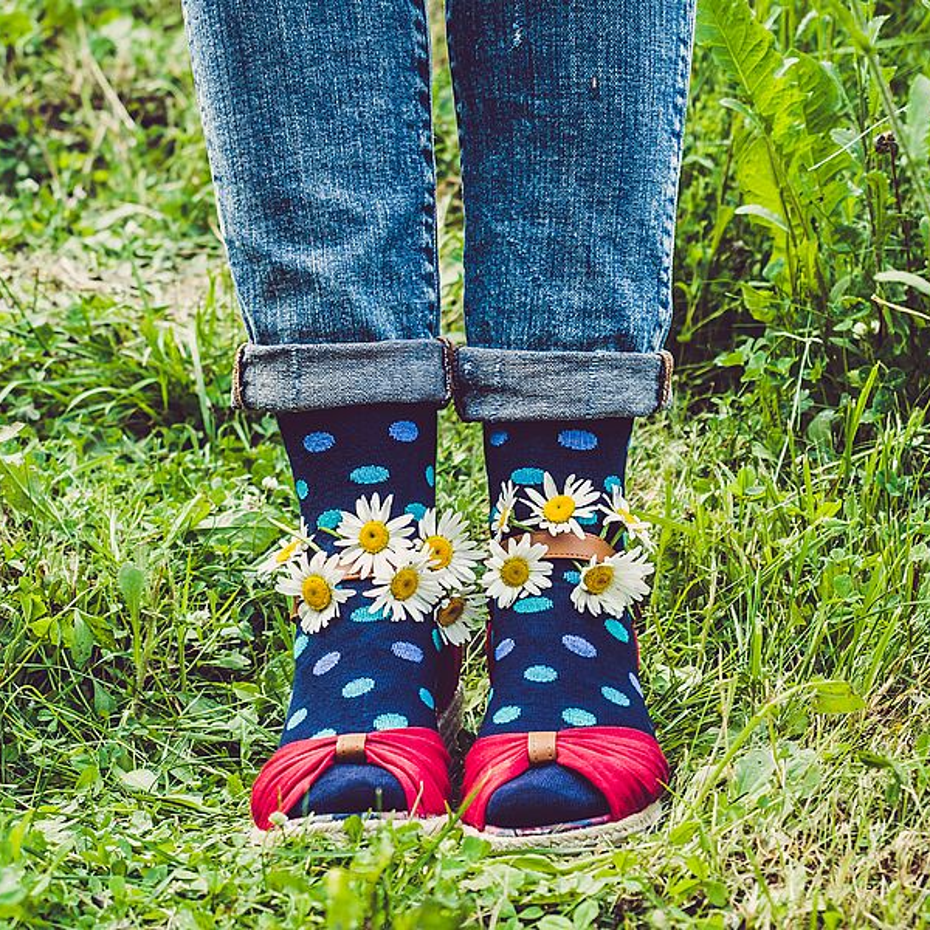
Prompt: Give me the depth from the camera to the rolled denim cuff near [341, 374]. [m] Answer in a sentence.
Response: The distance from the camera to the rolled denim cuff near [341, 374] is 1.19 m.

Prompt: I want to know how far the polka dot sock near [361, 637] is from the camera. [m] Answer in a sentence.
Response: Measured from the camera, the polka dot sock near [361, 637] is 1.23 m away.

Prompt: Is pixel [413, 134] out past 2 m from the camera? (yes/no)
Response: no

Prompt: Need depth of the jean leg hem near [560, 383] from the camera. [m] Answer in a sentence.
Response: The jean leg hem near [560, 383] appears at a camera distance of 1.20 m.

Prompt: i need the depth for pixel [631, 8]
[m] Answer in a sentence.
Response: The camera is separated from pixel [631, 8] by 1.17 m.

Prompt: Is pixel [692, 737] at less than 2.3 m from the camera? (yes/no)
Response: yes

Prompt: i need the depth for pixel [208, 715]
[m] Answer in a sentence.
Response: The depth of pixel [208, 715] is 1.30 m.

